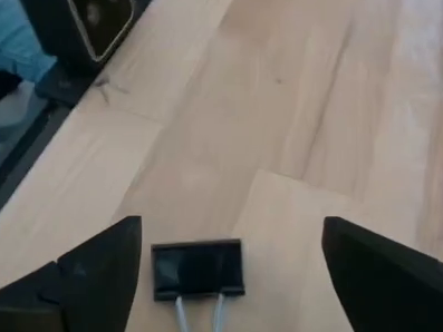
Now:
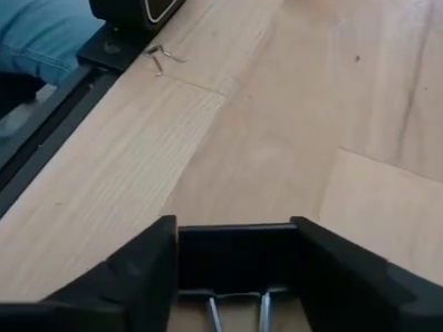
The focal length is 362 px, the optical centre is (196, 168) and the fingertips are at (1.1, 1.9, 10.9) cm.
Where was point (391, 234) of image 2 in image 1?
[295, 240]
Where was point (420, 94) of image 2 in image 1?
[329, 112]
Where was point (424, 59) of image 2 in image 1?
[338, 79]
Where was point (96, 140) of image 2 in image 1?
[59, 170]
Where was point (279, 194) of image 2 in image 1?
[206, 210]
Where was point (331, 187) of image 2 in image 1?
[248, 202]
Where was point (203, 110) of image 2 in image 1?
[144, 138]
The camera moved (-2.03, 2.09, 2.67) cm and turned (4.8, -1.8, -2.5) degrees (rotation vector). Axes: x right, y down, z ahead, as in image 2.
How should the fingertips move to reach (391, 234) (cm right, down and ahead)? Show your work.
Match in image 1: (295, 240)
Lens distortion: small
Corrected for the turn = (295, 240) rotated by (-4.8, 1.8, 2.5) degrees = (306, 278)
Shift in x = 306 - 391 = -85 px
Pixels from centre = 306 - 196 = 110 px
Depth = (focal length * move right - pixels from centre * move ahead) / shift = (362 * (-2.03) - 110 * 2.67) / (-85) = (-734.86 - 293.7) / (-85) = -1028.56 / (-85) = 12.1 cm
Right of the camera = (x - centre x) * depth / focal length = (391 - 196) * 12.1 / 362 = 6.5 cm
Down from the camera = (y - centre y) * depth / focal length = (234 - 168) * 12.1 / 362 = 2.2 cm
Offset = (right, down, depth) - fingertips = (6.5, 2.2, 12.1) - (1.1, 1.9, 10.9) = (5.4, 0.3, 1.2) cm
Between the fingers? no
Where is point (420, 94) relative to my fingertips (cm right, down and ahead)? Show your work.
Match in image 1: (329, 112)
Lens distortion: small
Corrected for the turn = (329, 112) rotated by (-4.8, 1.8, 2.5) degrees = (343, 148)
Shift in x = 343 - 420 = -77 px
Pixels from centre = 343 - 196 = 147 px
Depth = (focal length * move right - pixels from centre * move ahead) / shift = (362 * (-2.03) - 147 * 2.67) / (-77) = (-734.86 - 392.49) / (-77) = -1127.35 / (-77) = 14.6 cm
Right of the camera = (x - centre x) * depth / focal length = (420 - 196) * 14.6 / 362 = 9.0 cm
Down from the camera = (y - centre y) * depth / focal length = (94 - 168) * 14.6 / 362 = -3.0 cm
Offset = (right, down, depth) - fingertips = (9.0, -3.0, 14.6) - (1.1, 1.9, 10.9) = (7.9, -4.9, 3.7) cm
Between the fingers? no
